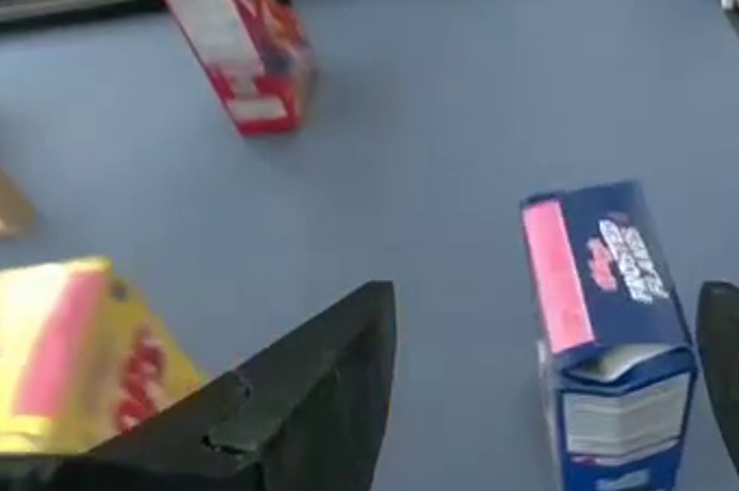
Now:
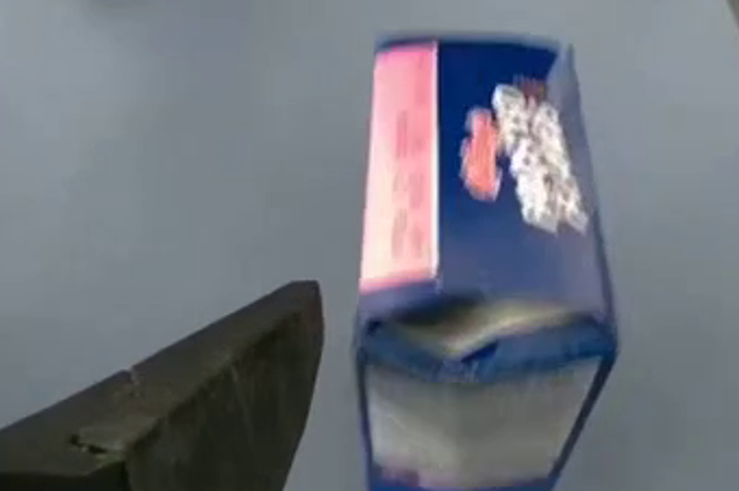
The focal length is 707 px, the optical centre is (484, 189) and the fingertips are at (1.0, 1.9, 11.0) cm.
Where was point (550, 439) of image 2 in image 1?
[671, 427]
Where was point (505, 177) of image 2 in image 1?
[617, 277]
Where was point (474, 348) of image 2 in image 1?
[620, 376]
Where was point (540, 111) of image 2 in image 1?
[628, 235]
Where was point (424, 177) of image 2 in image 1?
[572, 284]
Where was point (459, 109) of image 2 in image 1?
[581, 240]
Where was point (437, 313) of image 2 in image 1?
[597, 359]
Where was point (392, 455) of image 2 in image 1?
[579, 449]
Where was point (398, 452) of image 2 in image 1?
[583, 447]
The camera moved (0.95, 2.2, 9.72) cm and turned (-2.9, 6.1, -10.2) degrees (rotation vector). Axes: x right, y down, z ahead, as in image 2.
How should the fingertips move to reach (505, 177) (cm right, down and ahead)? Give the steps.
Same point in image 1: (617, 277)
Lens distortion: small
With the camera's turn undone = (617, 277) rotated by (2.9, -6.1, 10.2) degrees = (526, 255)
Disparity in y = 255 - 177 = 78 px
Pixels from centre = 255 - 189 = 66 px
Depth = (focal length * move down - pixels from centre * move ahead) / disparity = (707 * 2.2 - 66 * 9.72) / 78 = (1555.4 - 641.52) / 78 = 913.88 / 78 = 11.7 cm
Right of the camera = (x - centre x) * depth / focal length = (505 - 484) * 11.7 / 707 = 0.3 cm
Down from the camera = (y - centre y) * depth / focal length = (177 - 189) * 11.7 / 707 = -0.2 cm
Offset = (right, down, depth) - fingertips = (0.3, -0.2, 11.7) - (1.0, 1.9, 11.0) = (-0.7, -2.1, 0.7) cm
If I closed now, would that point be between the fingertips? no
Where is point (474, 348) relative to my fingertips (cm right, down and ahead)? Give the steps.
Same point in image 1: (620, 376)
Lens distortion: small
With the camera's turn undone = (620, 376) rotated by (2.9, -6.1, 10.2) degrees = (511, 350)
Disparity in x = 511 - 474 = 37 px
Pixels from centre = 511 - 484 = 27 px
Depth = (focal length * move right - pixels from centre * move ahead) / disparity = (707 * 0.95 - 27 * 9.72) / 37 = (671.65 - 262.44) / 37 = 409.21 / 37 = 11.1 cm
Right of the camera = (x - centre x) * depth / focal length = (474 - 484) * 11.1 / 707 = -0.2 cm
Down from the camera = (y - centre y) * depth / focal length = (348 - 189) * 11.1 / 707 = 2.5 cm
Offset = (right, down, depth) - fingertips = (-0.2, 2.5, 11.1) - (1.0, 1.9, 11.0) = (-1.2, 0.6, 0.1) cm
If I closed now, would that point be between the fingertips? yes
